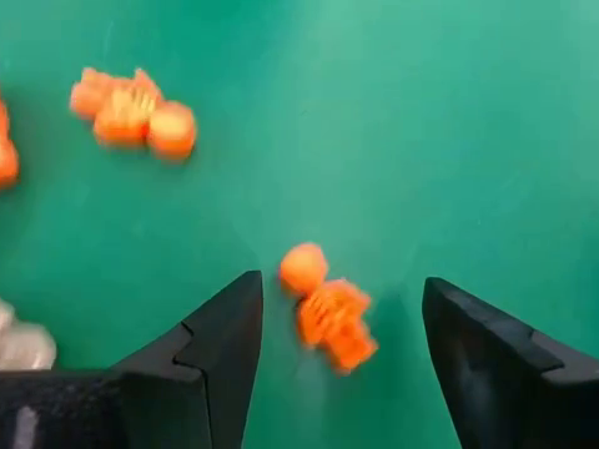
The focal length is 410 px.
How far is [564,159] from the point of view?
0.160 metres

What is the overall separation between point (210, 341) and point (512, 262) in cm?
11.5

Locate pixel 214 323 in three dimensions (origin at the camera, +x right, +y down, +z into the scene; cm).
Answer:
(-1.6, 1.9, 7.6)

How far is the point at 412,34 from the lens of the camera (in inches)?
6.56

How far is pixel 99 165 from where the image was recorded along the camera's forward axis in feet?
0.411

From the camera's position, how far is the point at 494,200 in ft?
0.488

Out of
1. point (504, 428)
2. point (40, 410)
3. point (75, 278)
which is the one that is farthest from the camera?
point (75, 278)

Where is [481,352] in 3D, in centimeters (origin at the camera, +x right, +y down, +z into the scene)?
(3.4, 2.4, 7.5)

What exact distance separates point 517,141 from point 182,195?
0.422 feet

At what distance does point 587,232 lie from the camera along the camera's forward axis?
0.150 meters

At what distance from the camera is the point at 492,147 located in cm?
15.7

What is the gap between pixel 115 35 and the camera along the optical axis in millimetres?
141

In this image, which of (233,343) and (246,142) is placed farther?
(246,142)

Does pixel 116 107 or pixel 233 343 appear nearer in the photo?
pixel 233 343

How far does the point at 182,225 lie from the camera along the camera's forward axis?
12.6 cm

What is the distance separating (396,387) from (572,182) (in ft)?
0.355

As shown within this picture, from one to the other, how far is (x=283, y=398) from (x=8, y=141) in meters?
0.106
